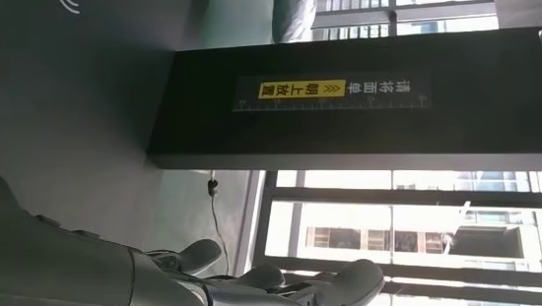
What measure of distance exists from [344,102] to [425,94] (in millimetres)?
68

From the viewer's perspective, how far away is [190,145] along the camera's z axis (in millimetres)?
399

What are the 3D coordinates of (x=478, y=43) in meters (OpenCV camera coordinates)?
(0.178, -0.094, 0.367)

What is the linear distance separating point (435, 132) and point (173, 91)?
0.832 feet

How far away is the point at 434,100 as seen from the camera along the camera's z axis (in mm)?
354

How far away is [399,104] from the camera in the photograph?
1.188 feet

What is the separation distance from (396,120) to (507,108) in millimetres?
83

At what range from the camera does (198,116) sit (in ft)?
1.353

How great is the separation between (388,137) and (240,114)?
13.7 centimetres

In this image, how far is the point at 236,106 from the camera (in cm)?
40.7

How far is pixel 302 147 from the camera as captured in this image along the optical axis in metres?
0.370

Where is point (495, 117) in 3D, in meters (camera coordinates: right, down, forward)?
(0.175, -0.028, 0.331)

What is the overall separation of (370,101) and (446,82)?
65 millimetres

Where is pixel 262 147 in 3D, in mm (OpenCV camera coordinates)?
(-7, -5, 379)

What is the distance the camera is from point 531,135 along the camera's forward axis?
317 millimetres

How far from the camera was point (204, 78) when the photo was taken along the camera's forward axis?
1.422 ft

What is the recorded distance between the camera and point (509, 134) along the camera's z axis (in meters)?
0.323
